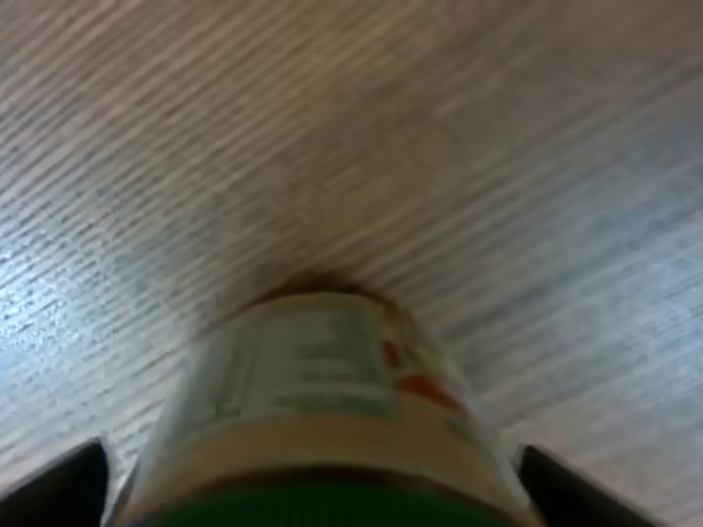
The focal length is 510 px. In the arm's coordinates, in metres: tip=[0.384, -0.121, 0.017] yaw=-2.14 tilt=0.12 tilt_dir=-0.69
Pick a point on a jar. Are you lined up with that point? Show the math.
Jar: at (316, 392)
Going straight down, the gripper lands at: (309, 395)
Error right in the image ≈ 0.001 m
Error up in the image ≈ 0.024 m
Image right, in the arm's axes = (cos(yaw), sin(yaw)) = (cos(-2.14), sin(-2.14)) = (-0.539, -0.842)
Image up, in the arm's axes = (-sin(yaw), cos(yaw)) = (0.842, -0.539)
Move = error right × image right + error up × image up = 0.001 × (-0.539, -0.842) + 0.024 × (0.842, -0.539) = (0.020, -0.014) m
Goal = tip + move = (0.384, -0.121) + (0.020, -0.014) = (0.404, -0.135) m
Length of the move = √(0.020² + (-0.014)²) = 0.024 m
Lined up (within 0.02 m)? 0.024 ≥ 0.02, so no
